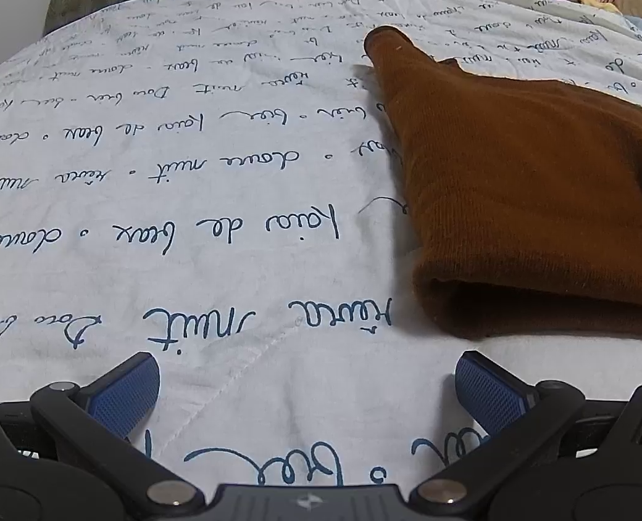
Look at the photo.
Give me the range from the camera to pixel (470, 383). Measure in centimeters. Digits only.
Answer: 14
How far would I have to move to get from pixel (277, 288) to pixel (338, 464) in a straight line? Measure in centimeters. Digits only.
Answer: 8
Tell me how far into the scene pixel (75, 430) sits, measured from the camera. Measure in centimeters. Digits only.
Answer: 7
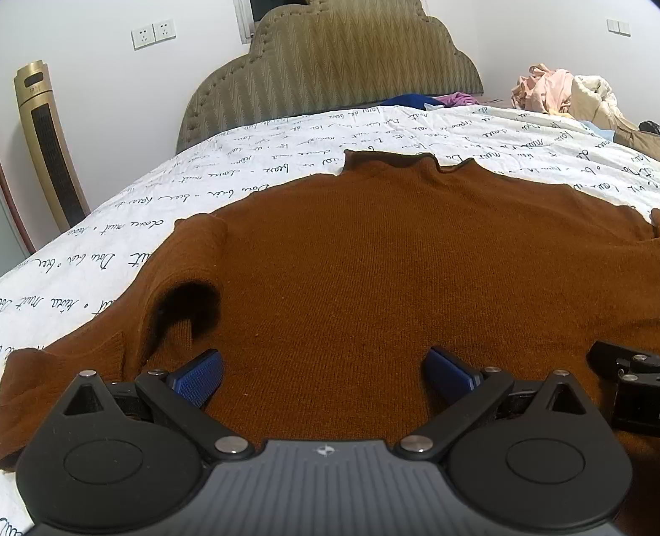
Give me the range from the camera to pixel (248, 84). Measure in centimeters. Digits only.
Answer: 108
How far would I have to move to get from pixel (432, 17) to pixel (248, 84) in a straight line? Measure in centimeters. Digits only.
Answer: 131
Tell me how far into the scene pixel (547, 293) sits, measured from the camera. Measure in centimeters. Digits only.
Answer: 16
